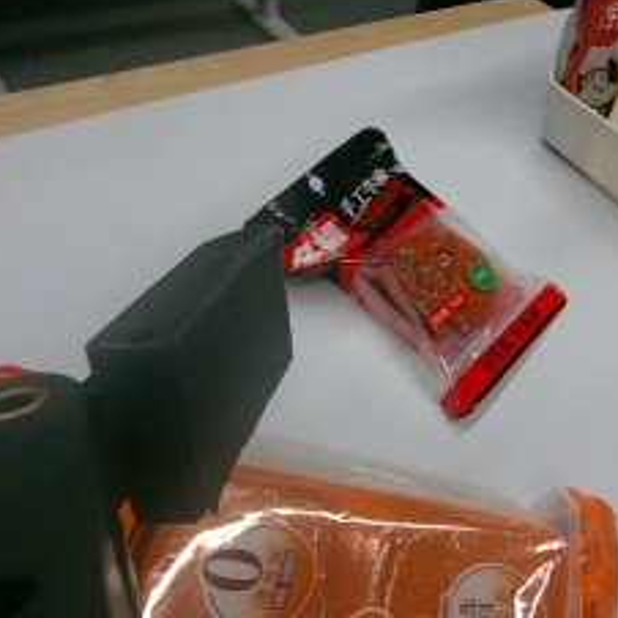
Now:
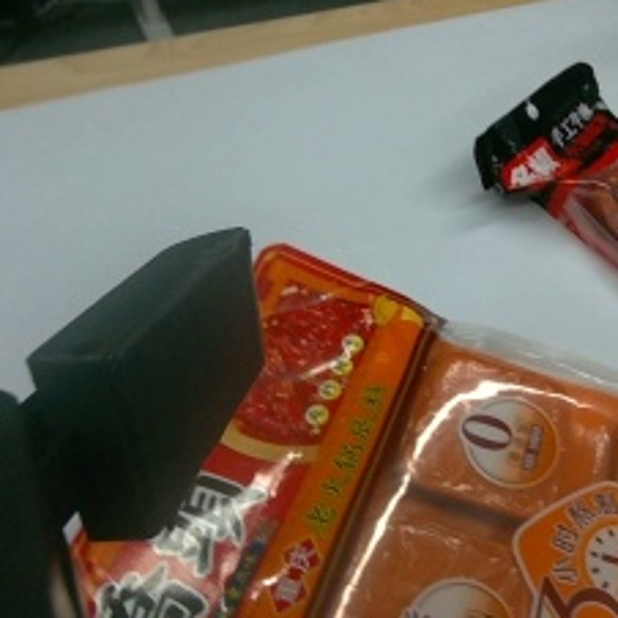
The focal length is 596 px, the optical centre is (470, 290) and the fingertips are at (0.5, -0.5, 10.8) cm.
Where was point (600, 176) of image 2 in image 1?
[384, 251]
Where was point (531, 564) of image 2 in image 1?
out of view
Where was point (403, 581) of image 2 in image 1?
out of view
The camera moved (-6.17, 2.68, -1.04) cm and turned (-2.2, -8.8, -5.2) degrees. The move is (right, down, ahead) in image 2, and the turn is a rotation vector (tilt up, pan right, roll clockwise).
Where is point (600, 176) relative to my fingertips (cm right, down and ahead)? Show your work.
In image 1: (384, 251)
Lens distortion: small
Without the rotation = (384, 251) rotated by (2.2, 8.8, 5.2) degrees = (481, 225)
Shift in x = 481 - 600 = -119 px
Pixels from centre = 481 - 470 = 11 px
Depth = (focal length * move right - pixels from centre * move ahead) / shift = (596 * (-6.17) - 11 * (-1.04)) / (-119) = (-3677.32 - (-11.44)) / (-119) = -3665.88 / (-119) = 30.8 cm
Right of the camera = (x - centre x) * depth / focal length = (600 - 470) * 30.8 / 596 = 6.7 cm
Down from the camera = (y - centre y) * depth / focal length = (176 - 290) * 30.8 / 596 = -5.9 cm
From the fingertips = (right, down, depth) - fingertips = (6.7, -5.9, 30.8) - (0.5, -0.5, 10.8) = (6.2, -5.4, 20.0) cm
Between the fingers? no
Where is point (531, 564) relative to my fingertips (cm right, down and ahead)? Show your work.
In image 1: out of view, so can't triangulate
Estimated depth ≈ 19.0 cm
Right of the camera = (x - centre x) * depth / focal length = (531 - 470) * 19.0 / 596 = 1.9 cm
Down from the camera = (y - centre y) * depth / focal length = (564 - 290) * 19.0 / 596 = 8.7 cm
From the fingertips = (right, down, depth) - fingertips = (1.9, 8.7, 19.0) - (0.5, -0.5, 10.8) = (1.4, 9.2, 8.2) cm
Between the fingers? no
